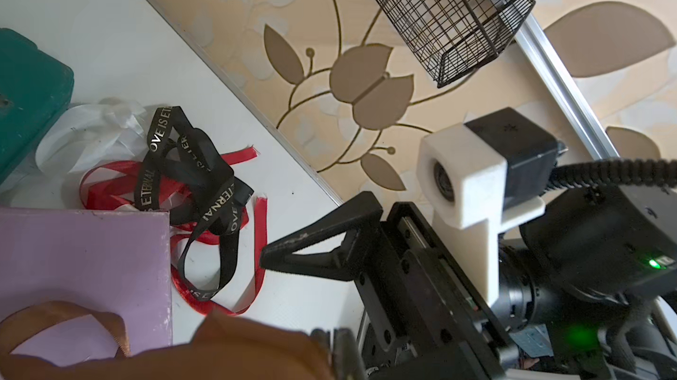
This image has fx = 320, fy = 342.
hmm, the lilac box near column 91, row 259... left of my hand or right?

Left

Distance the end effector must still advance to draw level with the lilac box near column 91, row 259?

0.142 m

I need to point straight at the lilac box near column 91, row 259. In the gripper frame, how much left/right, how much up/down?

0.201 m left / 0.098 m down

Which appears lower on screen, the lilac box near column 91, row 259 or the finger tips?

The finger tips

